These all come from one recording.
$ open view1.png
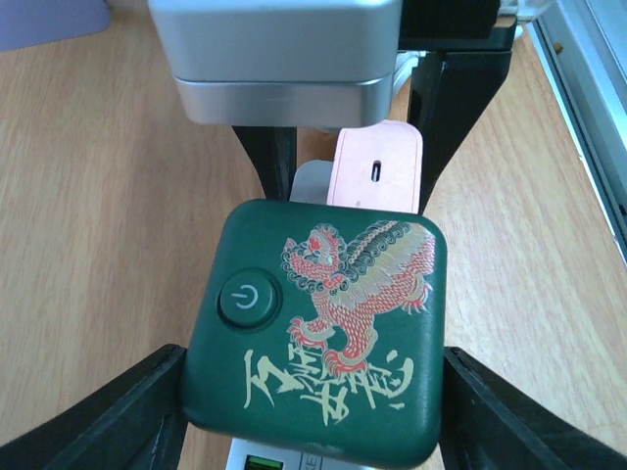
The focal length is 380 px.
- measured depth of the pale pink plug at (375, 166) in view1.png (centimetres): 12
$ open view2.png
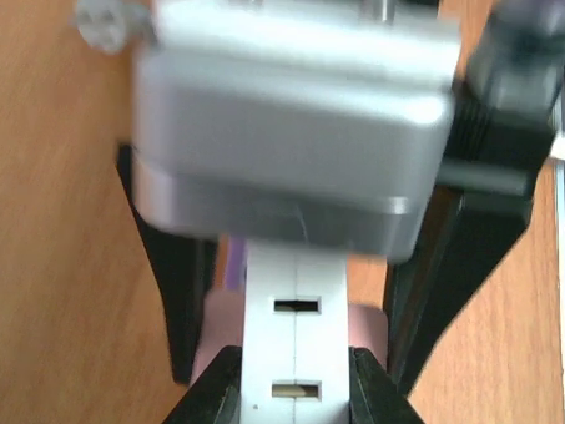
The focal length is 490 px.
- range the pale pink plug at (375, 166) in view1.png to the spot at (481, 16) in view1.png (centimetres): 6
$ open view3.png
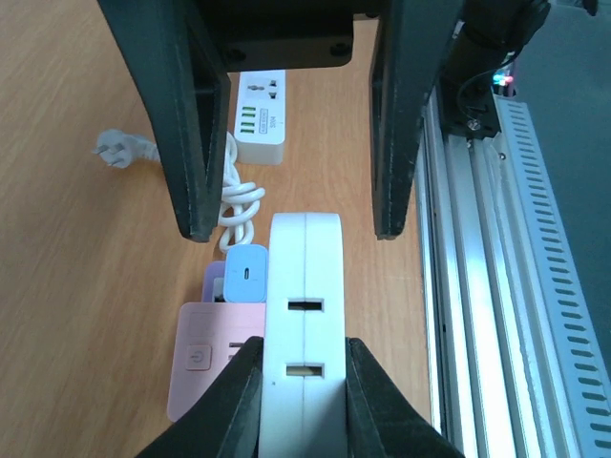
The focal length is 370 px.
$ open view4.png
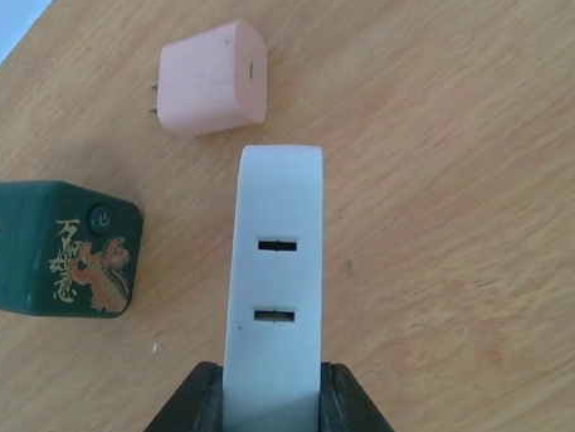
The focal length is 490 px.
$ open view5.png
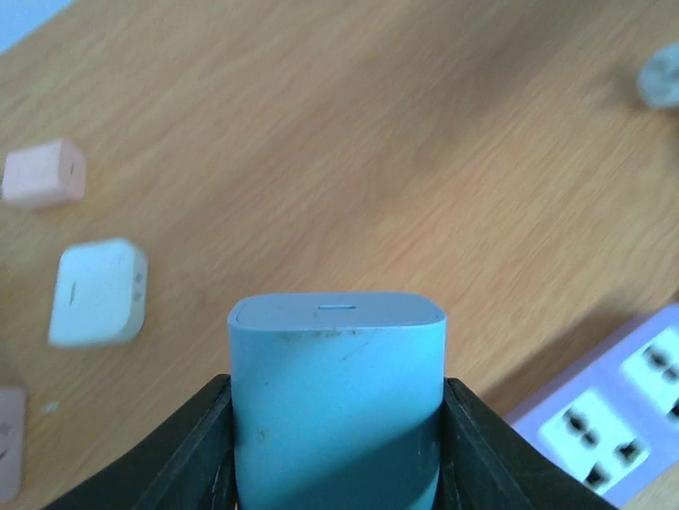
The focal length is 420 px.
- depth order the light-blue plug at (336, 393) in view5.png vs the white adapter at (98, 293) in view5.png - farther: white adapter
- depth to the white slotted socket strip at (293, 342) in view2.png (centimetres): 8
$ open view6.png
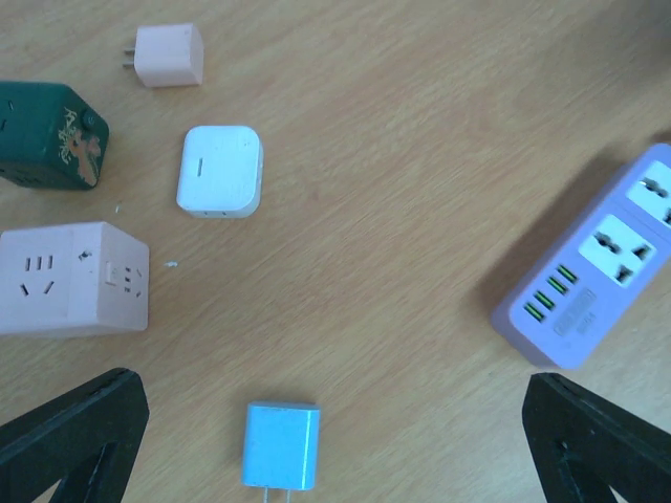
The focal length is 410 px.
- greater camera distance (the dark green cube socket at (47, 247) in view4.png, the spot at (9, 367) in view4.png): spot at (9, 367) in view4.png
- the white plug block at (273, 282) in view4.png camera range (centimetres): 9
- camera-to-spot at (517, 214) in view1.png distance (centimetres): 19
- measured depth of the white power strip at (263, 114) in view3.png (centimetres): 37
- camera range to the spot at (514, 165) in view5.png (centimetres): 27
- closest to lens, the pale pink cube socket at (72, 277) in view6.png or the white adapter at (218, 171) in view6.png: pale pink cube socket
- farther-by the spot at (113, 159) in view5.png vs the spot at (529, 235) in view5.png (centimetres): 6
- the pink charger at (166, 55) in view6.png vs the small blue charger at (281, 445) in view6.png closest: small blue charger
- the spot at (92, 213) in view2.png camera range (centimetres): 26
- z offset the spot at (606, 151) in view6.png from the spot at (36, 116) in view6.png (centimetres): 4
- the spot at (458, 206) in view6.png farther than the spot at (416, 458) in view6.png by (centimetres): 4
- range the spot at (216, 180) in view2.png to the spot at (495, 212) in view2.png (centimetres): 7
